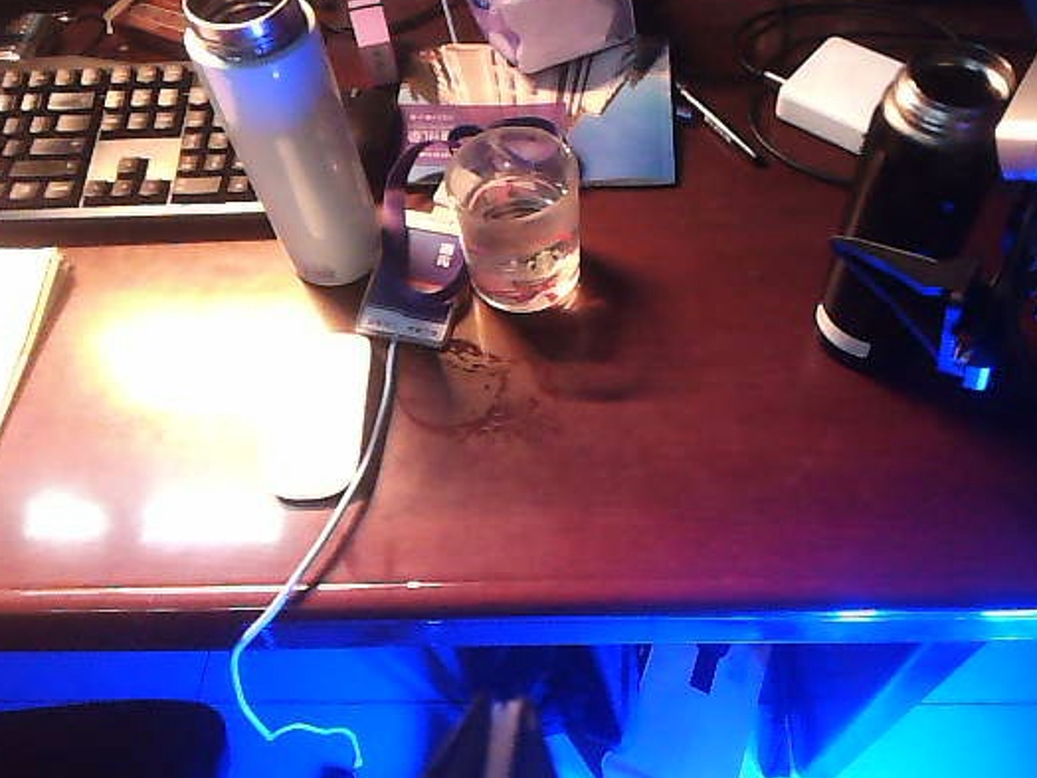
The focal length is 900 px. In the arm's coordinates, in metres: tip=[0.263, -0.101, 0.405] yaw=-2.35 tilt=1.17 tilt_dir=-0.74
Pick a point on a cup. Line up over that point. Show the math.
Cup: pixel (517, 222)
Going straight down, the gripper lands: below the picture
Error right in the picture ≈ -0.057 m
Error up in the picture ≈ 0.340 m
Picture right, in the arm's axes = (cos(yaw), sin(yaw)) = (cos(-2.35), sin(-2.35)) = (-0.703, -0.711)
Picture up, in the arm's axes = (-sin(yaw), cos(yaw)) = (0.711, -0.703)
Move = error right × picture right + error up × picture up = -0.057 × (-0.703, -0.711) + 0.340 × (0.711, -0.703) = (0.282, -0.198) m
Target = tip + move = (0.263, -0.101) + (0.282, -0.198) = (0.545, -0.299) m
Distance to move = √(0.282² + (-0.198)²) = 0.345 m
Lined up before the move (within 0.02 m)? 0.345 ≥ 0.02, so no
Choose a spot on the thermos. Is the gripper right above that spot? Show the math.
Thermos: pixel (921, 212)
Going straight down, the gripper lands: below the picture
Error right in the picture ≈ 0.149 m
Error up in the picture ≈ 0.295 m
Picture right, in the arm's axes = (cos(yaw), sin(yaw)) = (cos(-2.35), sin(-2.35)) = (-0.703, -0.711)
Picture up, in the arm's axes = (-sin(yaw), cos(yaw)) = (0.711, -0.703)
Move = error right × picture right + error up × picture up = 0.149 × (-0.703, -0.711) + 0.295 × (0.711, -0.703) = (0.105, -0.313) m
Target = tip + move = (0.263, -0.101) + (0.105, -0.313) = (0.368, -0.414) m
Distance to move = √(0.105² + (-0.313)²) = 0.330 m
Lined up (within 0.02 m)? 0.330 ≥ 0.02, so no
